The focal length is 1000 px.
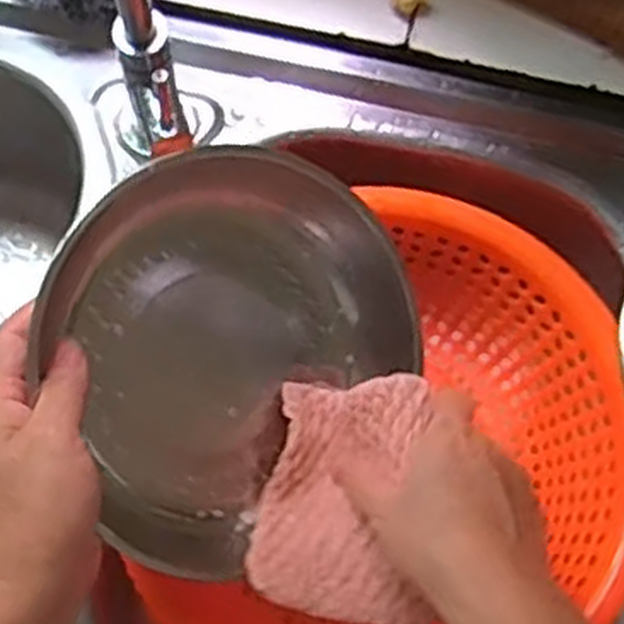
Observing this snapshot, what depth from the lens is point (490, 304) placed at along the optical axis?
57.5cm

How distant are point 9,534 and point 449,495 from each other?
178 mm

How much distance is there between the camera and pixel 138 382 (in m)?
0.45

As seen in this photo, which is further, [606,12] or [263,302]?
[606,12]

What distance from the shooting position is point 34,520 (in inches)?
14.21

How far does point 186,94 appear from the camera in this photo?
55.8 cm

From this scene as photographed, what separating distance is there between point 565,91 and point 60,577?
1.226 feet

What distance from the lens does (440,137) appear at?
57.4cm

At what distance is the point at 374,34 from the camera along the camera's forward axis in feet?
1.86

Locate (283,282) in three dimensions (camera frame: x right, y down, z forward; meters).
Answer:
(-0.015, -0.014, 0.489)

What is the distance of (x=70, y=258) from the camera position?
40.4 cm

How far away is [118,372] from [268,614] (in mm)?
148

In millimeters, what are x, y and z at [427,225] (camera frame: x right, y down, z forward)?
(60, -45, 555)

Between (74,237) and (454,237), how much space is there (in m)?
0.23

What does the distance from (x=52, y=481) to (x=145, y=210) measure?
12.5cm

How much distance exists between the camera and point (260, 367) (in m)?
0.48

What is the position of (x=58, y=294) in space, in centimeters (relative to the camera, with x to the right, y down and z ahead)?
(-10.5, -0.7, 40.7)

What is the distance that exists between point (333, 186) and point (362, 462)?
128 mm

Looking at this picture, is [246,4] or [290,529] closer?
[290,529]

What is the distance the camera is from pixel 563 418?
56.0 centimetres

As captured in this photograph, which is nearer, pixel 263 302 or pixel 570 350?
pixel 263 302
